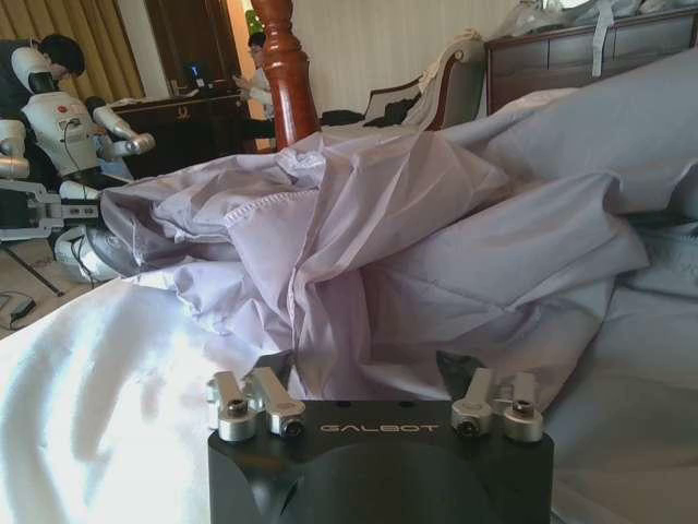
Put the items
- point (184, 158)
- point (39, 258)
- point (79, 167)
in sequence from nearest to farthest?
1. point (79, 167)
2. point (39, 258)
3. point (184, 158)

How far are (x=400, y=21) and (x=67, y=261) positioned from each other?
3164 mm

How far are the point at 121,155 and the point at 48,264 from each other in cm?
81.0

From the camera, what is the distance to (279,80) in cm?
80.6

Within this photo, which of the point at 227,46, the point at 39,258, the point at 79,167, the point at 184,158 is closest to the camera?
the point at 79,167

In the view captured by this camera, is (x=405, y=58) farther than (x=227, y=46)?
No

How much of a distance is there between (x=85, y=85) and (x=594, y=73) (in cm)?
481.4

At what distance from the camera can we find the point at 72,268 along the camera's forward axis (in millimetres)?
2149

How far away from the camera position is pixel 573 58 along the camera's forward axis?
265.3 centimetres

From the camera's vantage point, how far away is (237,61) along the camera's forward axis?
16.064 ft

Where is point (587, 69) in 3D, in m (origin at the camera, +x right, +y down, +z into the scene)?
(1.521, -1.219, 2.636)

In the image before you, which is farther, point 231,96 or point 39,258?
point 231,96

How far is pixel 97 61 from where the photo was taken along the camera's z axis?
4615 millimetres

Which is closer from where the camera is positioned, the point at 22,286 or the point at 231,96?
the point at 22,286

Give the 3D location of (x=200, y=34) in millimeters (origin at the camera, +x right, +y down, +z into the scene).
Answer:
(-1546, -2485, 4570)

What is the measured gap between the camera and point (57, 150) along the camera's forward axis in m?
2.168

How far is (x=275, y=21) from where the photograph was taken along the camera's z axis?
2.525 ft

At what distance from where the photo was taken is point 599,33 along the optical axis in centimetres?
249.8

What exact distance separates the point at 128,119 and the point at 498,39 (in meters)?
2.530

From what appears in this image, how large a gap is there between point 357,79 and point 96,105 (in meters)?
2.465

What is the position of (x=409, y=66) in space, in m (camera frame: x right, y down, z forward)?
(0.581, -1.749, 3.743)

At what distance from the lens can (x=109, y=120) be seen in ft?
7.637

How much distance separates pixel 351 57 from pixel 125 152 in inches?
97.44
